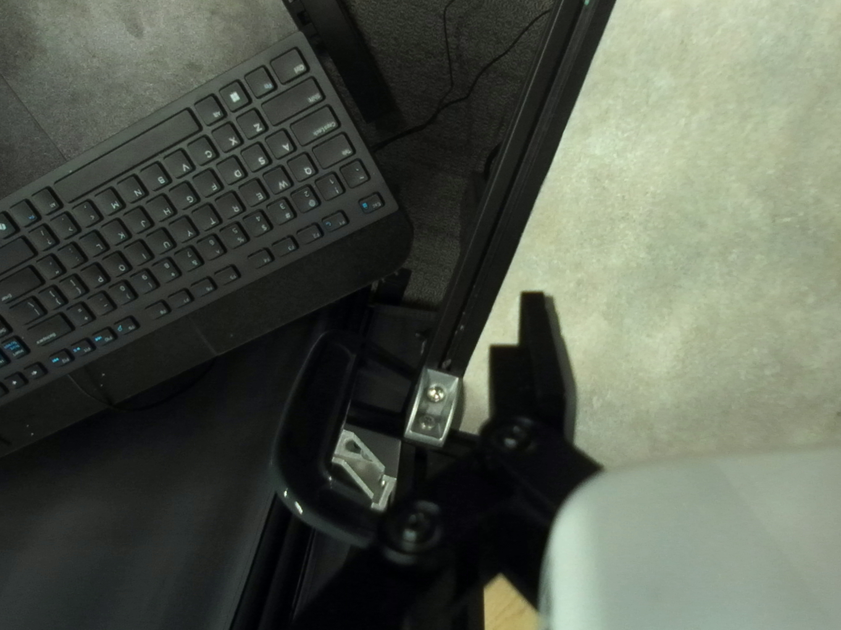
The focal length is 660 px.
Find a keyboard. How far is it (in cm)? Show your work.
Position in the image: (234, 184)
Opposite edges: (53, 171), (143, 336)
Size in the image = √((143 - 53)² + (336 - 171)²) = 188 px
Actual size ≈ 12.6 cm
Depth = focal length × actual size / size in the image = 660 × 12.6 / 188 = 44.2 cm
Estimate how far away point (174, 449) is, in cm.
80.6
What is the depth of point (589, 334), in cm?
31.1
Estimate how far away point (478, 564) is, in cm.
10.1
